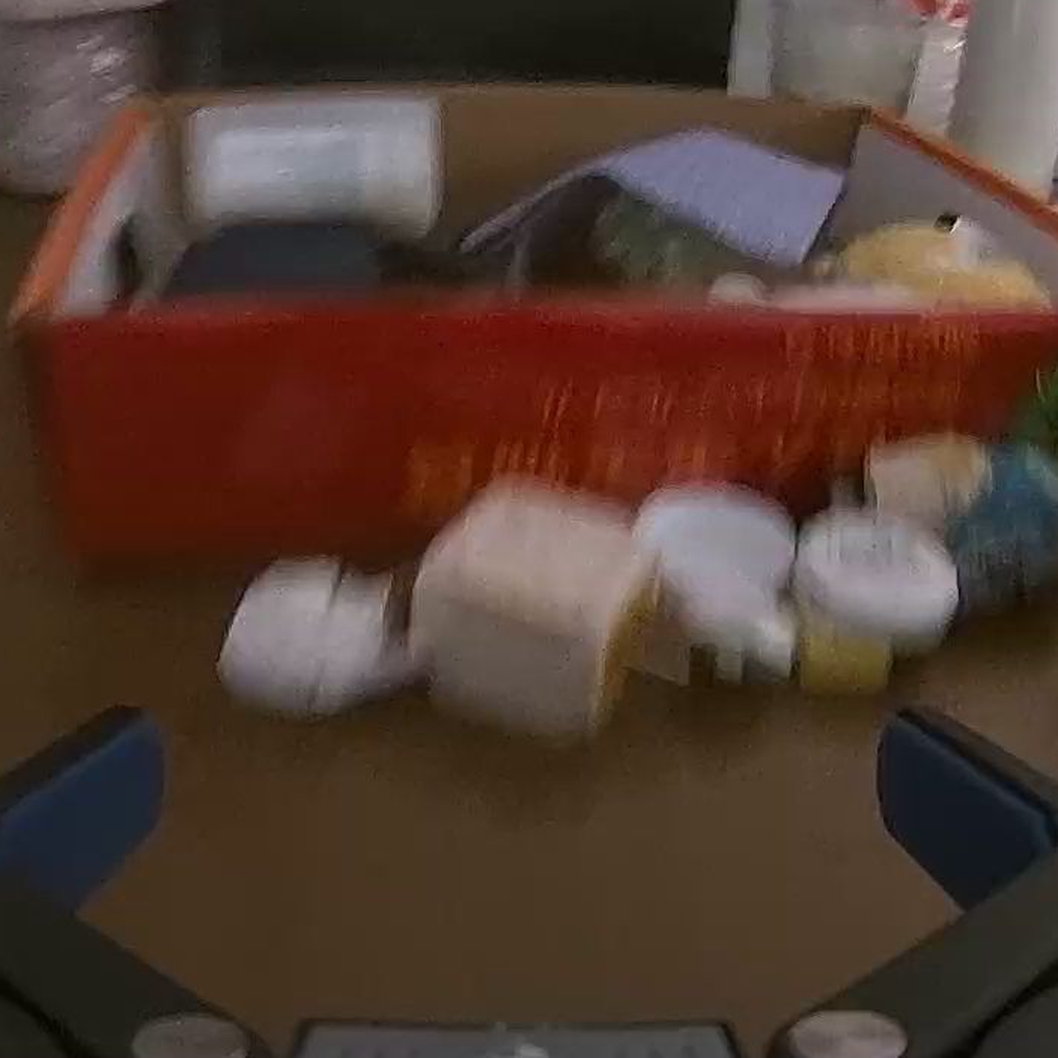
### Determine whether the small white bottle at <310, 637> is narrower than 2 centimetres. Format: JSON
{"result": false}

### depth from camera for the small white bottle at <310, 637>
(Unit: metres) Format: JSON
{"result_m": 0.229}

